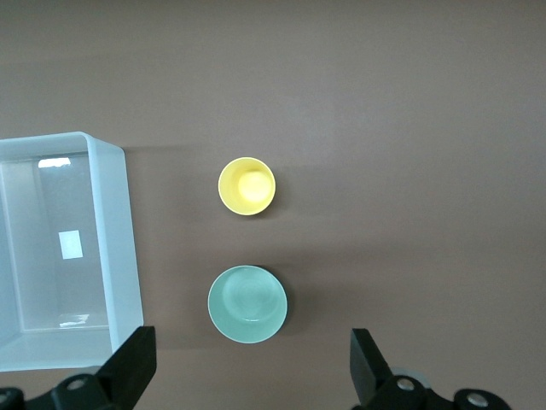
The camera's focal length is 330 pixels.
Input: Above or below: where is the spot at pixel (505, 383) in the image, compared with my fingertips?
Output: Below
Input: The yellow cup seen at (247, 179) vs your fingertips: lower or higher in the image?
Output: Higher
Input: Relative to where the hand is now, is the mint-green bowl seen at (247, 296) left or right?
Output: Left
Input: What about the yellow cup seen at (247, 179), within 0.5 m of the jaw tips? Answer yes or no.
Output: Yes
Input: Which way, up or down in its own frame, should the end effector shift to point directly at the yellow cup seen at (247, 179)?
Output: Up
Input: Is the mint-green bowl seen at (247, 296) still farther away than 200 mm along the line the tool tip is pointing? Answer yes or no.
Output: Yes
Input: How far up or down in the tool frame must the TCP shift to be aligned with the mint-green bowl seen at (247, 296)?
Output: 0.114 m down
